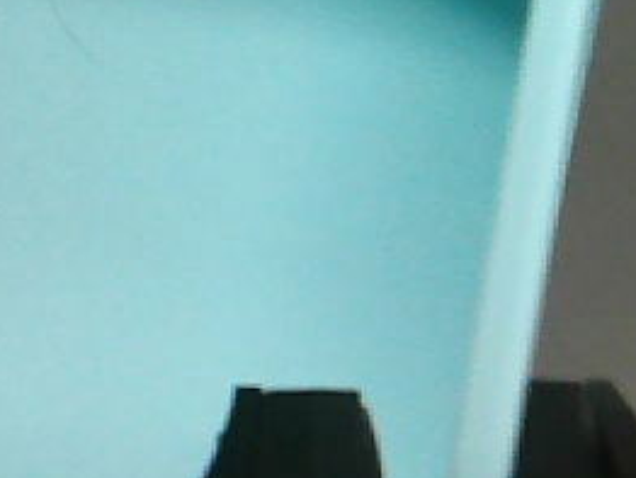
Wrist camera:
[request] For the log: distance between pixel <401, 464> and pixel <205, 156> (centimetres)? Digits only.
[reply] 6.3
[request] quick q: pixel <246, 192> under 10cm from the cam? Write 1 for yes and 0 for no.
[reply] 0
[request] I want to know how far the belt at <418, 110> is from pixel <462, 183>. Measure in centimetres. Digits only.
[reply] No belt in this image
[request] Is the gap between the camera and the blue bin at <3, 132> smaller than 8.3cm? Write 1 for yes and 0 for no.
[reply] 0
